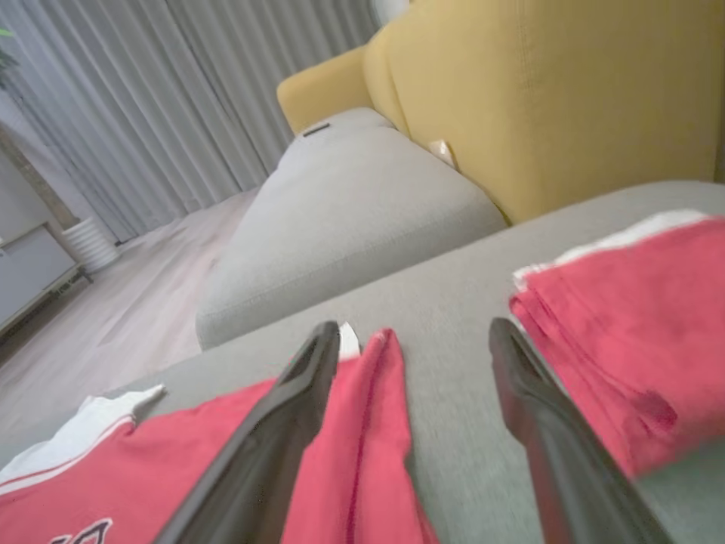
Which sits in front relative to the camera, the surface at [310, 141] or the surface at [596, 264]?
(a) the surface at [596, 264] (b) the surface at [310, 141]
a
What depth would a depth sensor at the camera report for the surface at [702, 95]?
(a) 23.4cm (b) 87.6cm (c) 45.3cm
c
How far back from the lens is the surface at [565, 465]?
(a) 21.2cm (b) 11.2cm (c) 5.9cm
c
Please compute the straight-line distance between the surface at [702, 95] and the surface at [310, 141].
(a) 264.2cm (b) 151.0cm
b
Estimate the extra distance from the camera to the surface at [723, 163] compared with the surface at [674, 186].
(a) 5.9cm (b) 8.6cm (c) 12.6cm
c
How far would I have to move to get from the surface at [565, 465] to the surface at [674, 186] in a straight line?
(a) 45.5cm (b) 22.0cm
a
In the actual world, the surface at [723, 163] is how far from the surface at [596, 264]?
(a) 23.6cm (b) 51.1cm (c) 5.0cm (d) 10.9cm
b
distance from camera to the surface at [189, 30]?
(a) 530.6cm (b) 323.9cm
b
